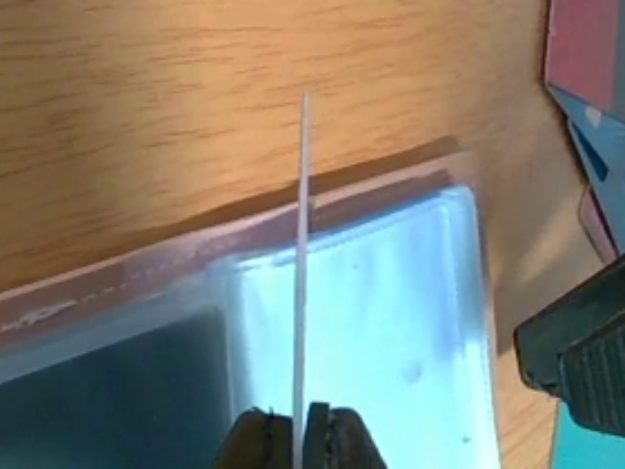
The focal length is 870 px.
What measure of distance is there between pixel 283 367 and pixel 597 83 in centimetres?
15.1

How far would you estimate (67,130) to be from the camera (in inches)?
4.81

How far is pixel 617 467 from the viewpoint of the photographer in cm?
28.2

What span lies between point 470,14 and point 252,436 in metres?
0.145

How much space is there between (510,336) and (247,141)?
0.106 meters

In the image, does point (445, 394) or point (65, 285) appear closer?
point (65, 285)

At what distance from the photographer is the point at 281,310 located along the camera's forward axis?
148 millimetres

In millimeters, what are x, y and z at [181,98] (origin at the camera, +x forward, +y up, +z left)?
(138, 22, 21)

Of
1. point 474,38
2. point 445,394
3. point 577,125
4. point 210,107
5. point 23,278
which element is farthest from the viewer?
point 577,125

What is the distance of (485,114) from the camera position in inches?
8.36

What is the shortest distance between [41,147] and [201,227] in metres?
0.033

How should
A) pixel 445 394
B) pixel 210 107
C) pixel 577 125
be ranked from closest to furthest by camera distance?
pixel 210 107 → pixel 445 394 → pixel 577 125

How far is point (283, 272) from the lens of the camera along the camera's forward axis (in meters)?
0.148

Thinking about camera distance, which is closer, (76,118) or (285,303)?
(76,118)

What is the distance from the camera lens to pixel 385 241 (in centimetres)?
16.7

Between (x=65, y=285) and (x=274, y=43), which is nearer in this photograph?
(x=65, y=285)

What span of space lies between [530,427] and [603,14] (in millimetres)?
121

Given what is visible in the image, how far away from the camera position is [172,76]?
0.136 m

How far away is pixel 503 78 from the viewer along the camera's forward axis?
21.8 cm

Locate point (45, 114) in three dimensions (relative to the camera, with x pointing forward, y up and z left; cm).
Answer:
(11.9, 1.7, 3.7)

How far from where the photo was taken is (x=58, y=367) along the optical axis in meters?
0.118

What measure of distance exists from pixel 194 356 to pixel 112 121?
3.8 centimetres

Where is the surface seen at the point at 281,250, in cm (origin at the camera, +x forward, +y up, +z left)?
(14.9, -0.2, 0.5)
